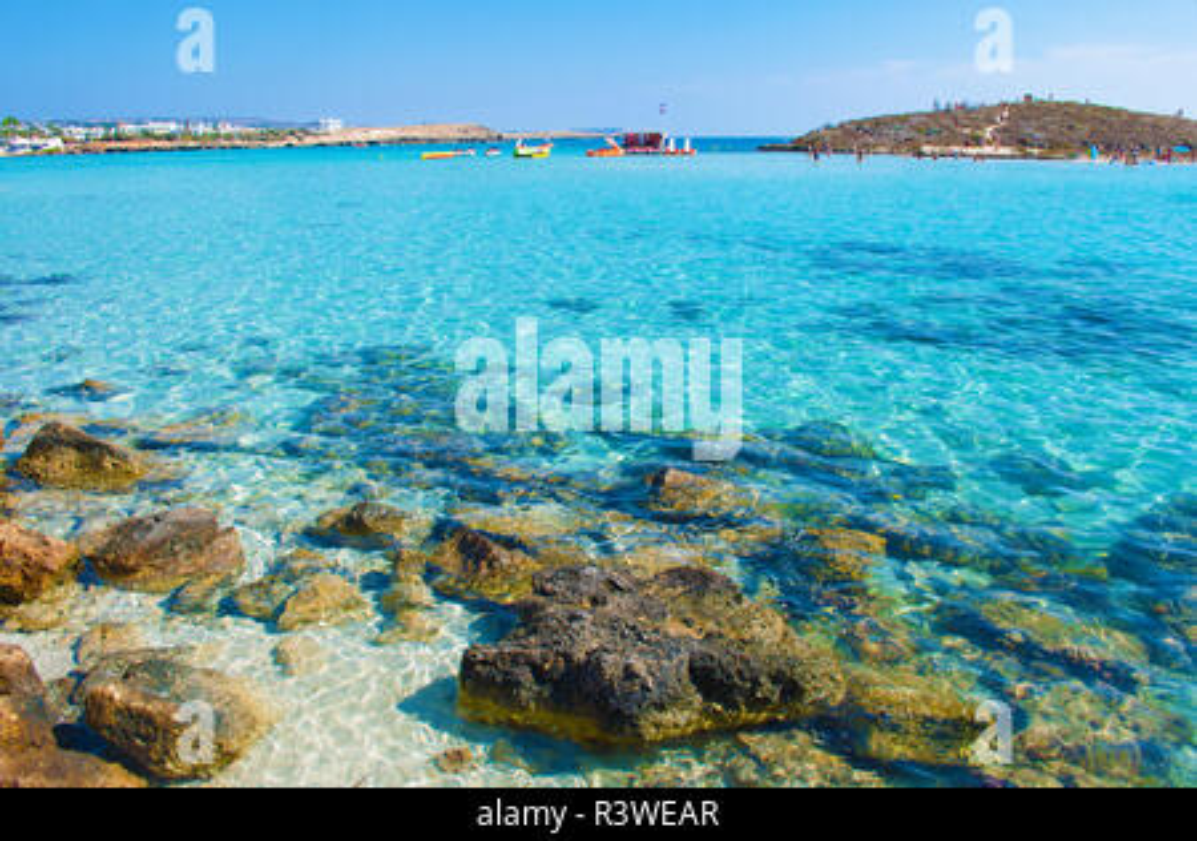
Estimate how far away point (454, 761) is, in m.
5.352
